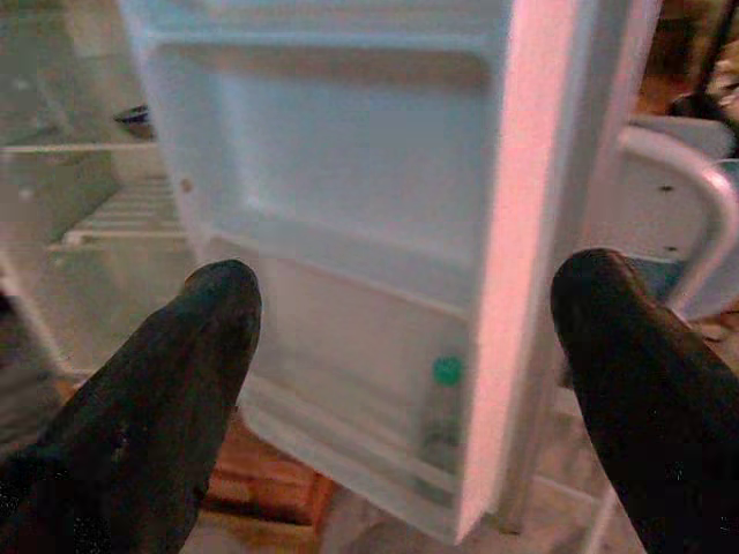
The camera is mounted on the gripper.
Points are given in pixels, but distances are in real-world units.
range the point at [610, 99] to the point at [661, 139]	15 cm.
the point at [458, 20] compared to the point at [661, 139], nearer	The point at [458, 20].
straight-line distance the point at [458, 20] to the point at [536, 275]	18 cm.
farther one between the point at [446, 483] and the point at [419, 163]	The point at [446, 483].
distance the point at [419, 163] to the point at [603, 171]	13 cm.
farthest of the point at [536, 275] and the point at [610, 99]	The point at [536, 275].
